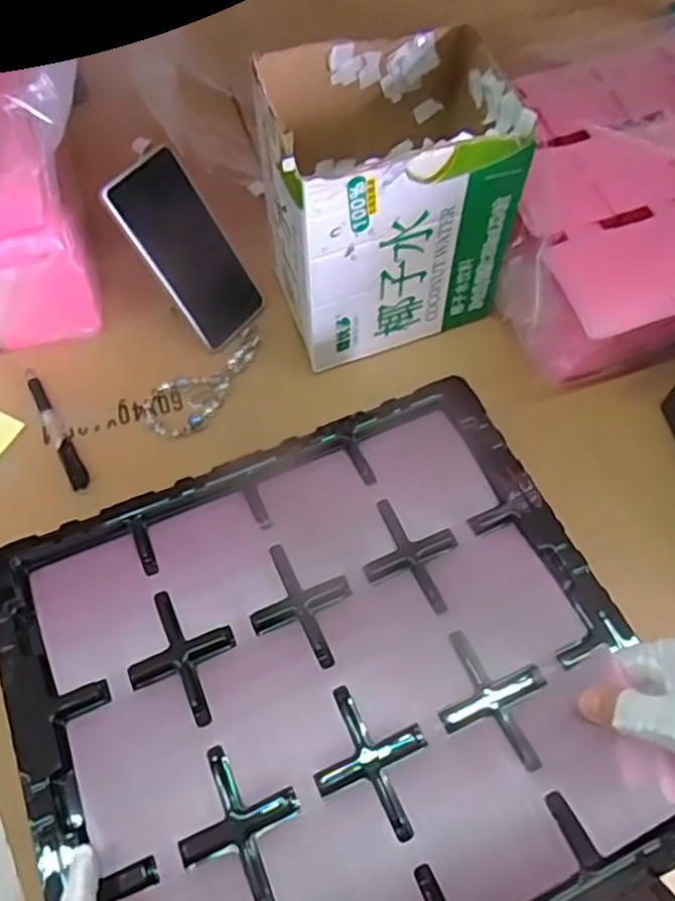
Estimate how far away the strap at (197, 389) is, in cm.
61.7
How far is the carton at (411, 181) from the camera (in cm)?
58.9
